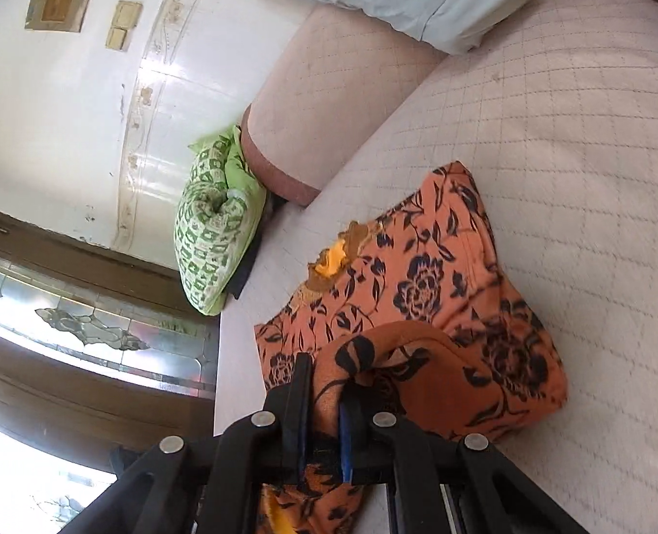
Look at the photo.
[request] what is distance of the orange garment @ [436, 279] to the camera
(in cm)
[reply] 27.2
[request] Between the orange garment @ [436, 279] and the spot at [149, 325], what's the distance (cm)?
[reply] 128.6
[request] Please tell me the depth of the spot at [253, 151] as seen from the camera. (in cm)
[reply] 65.6
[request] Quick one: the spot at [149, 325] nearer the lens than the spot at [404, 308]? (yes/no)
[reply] No
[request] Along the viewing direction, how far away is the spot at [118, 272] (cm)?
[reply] 116.0
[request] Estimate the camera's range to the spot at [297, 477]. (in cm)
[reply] 6.5
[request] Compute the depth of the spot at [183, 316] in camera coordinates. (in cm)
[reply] 127.0
